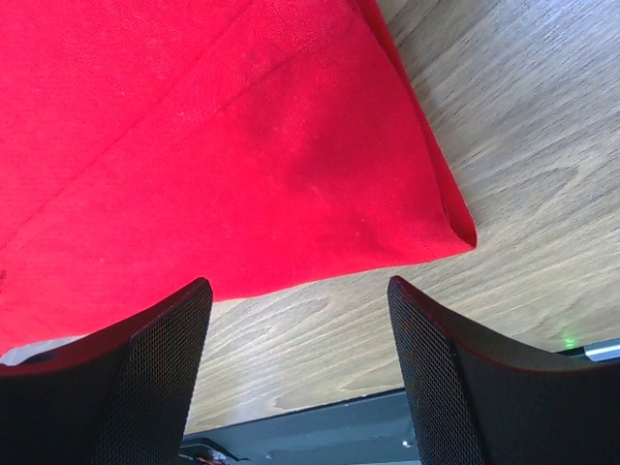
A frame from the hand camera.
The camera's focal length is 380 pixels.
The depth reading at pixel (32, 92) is 0.181 m.
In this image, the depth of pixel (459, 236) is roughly 0.170 m.
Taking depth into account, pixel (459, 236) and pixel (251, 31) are 0.120 m apart.
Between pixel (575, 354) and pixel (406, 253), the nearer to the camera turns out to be pixel (406, 253).
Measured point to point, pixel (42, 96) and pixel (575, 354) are 0.323 m apart.
